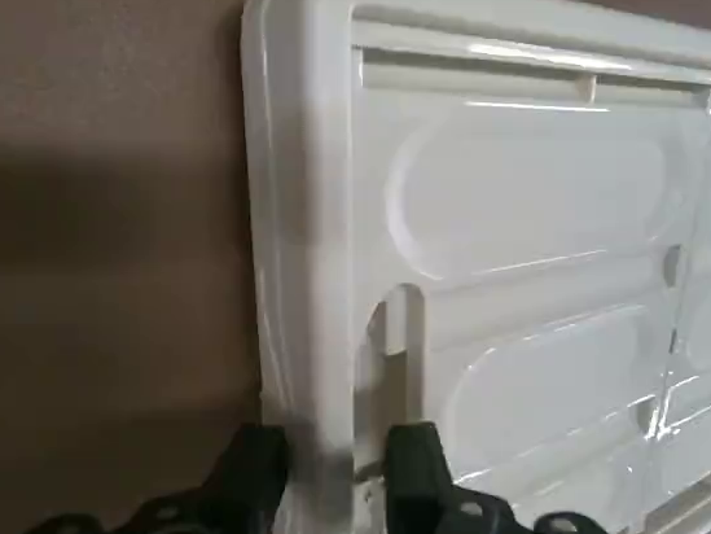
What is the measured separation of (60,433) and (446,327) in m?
0.12

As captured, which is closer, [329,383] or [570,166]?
[329,383]

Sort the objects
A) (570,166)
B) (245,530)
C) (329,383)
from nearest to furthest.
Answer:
(245,530)
(329,383)
(570,166)

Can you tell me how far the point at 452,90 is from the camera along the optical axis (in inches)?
5.89

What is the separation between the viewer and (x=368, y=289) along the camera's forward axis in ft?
0.49

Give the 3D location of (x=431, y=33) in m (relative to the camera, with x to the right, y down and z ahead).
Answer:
(0.020, -0.061, 0.132)

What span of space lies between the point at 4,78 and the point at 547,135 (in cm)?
16.2

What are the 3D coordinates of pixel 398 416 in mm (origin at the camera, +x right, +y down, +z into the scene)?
(15, 54, 178)

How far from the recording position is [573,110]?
18.0 centimetres

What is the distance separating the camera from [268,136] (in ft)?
0.45

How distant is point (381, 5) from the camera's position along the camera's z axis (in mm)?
119

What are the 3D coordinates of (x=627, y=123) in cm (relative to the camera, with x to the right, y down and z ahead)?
(10.9, -5.7, 19.7)

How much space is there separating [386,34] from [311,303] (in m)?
0.07

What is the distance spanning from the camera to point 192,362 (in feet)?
0.55

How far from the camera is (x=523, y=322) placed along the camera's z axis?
191 mm

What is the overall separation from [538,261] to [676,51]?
0.307 ft

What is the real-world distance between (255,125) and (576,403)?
182 mm

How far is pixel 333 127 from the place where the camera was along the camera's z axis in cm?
12.2

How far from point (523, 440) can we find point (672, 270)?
11.4cm

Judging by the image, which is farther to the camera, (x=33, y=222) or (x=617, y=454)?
(x=617, y=454)

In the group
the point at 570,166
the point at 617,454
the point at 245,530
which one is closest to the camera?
the point at 245,530

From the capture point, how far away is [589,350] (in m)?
0.22

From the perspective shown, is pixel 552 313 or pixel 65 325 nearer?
pixel 65 325
